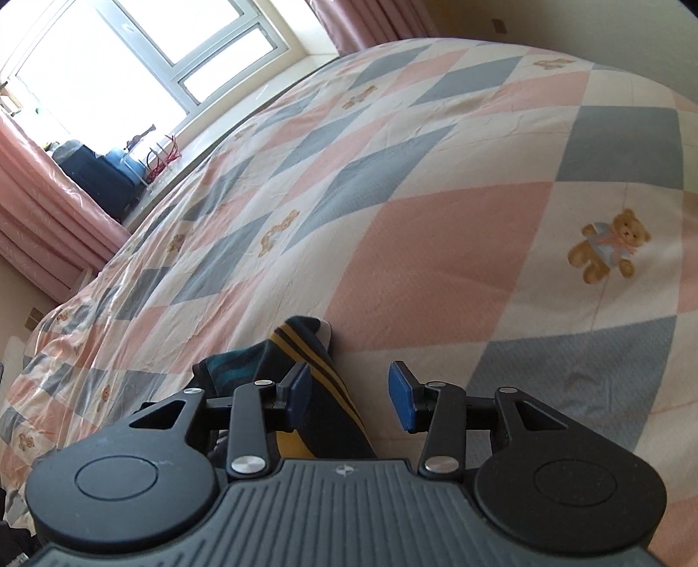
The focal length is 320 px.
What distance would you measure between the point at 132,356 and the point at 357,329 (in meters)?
0.463

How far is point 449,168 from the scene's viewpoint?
258 mm

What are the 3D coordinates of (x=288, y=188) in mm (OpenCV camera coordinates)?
(-91, -166, 475)

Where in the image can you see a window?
(131,56)

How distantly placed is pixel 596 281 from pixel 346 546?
0.223m

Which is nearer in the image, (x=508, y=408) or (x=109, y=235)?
(x=508, y=408)

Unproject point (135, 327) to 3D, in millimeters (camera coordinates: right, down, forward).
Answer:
(-403, 59, 526)

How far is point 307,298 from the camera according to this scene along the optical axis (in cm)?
27.8

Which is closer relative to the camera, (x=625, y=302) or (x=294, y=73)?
(x=625, y=302)

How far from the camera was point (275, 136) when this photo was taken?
2.164 feet

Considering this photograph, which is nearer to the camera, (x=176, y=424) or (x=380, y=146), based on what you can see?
(x=176, y=424)

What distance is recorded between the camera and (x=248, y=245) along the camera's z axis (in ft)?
1.485

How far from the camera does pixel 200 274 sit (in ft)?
1.634

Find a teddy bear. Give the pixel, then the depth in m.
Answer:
(610,244), 0.177 m

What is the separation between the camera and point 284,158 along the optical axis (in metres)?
0.578

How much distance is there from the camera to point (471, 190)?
23.9 centimetres

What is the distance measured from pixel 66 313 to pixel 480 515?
138.0 centimetres

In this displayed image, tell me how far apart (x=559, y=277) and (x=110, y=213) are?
2152 millimetres

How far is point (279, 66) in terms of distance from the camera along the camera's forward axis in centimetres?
179.1

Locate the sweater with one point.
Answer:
[327, 416]
